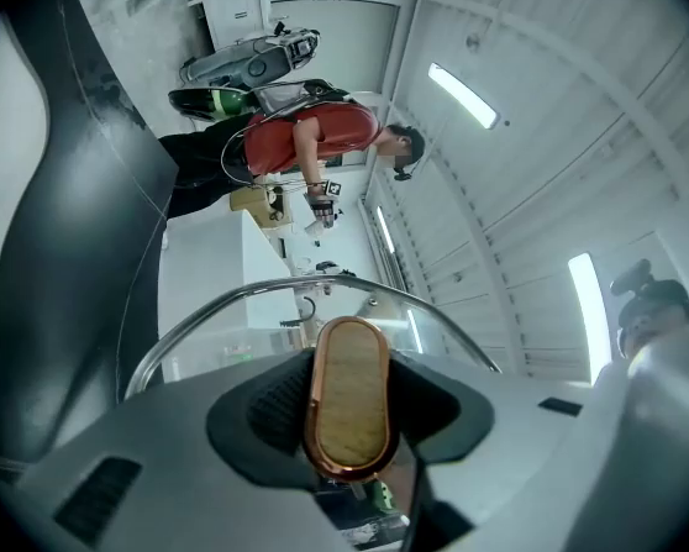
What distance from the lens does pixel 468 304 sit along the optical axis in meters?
2.40

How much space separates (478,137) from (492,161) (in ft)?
1.09

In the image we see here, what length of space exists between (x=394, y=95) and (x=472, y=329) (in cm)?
401.4

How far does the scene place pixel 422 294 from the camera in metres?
3.36

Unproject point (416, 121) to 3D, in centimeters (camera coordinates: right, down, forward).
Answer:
(117.6, -249.7, 230.3)

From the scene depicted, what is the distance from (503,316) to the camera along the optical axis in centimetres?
162.1

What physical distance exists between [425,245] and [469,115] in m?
2.17

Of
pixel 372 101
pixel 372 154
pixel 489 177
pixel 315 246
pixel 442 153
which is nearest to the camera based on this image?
pixel 489 177

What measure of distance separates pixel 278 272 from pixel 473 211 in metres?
2.37

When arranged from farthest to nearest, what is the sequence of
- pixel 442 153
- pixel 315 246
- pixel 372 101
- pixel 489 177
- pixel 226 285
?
pixel 315 246, pixel 372 101, pixel 442 153, pixel 489 177, pixel 226 285

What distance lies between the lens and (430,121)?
80.09 inches

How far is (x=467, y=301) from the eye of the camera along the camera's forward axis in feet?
7.90

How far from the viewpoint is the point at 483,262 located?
5.793 feet

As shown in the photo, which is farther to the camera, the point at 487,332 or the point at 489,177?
the point at 487,332

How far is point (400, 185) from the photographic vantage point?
3410 mm

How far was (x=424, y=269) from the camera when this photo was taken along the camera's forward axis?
3.40 meters

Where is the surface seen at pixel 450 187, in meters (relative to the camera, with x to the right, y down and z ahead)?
(1.343, -1.110, 1.991)

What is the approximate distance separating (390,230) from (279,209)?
255.9 cm

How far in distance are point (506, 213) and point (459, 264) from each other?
41.60 inches

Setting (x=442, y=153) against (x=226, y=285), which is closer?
(x=226, y=285)

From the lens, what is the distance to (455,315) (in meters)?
2.75

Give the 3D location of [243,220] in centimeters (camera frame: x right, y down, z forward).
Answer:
(-62.5, -33.3, 103.8)
